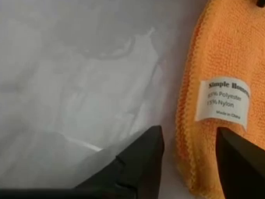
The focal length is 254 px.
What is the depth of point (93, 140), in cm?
10.4
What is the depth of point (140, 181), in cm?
6.2
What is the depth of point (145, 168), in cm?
6.8
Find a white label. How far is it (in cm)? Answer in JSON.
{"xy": [227, 102], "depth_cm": 11.4}
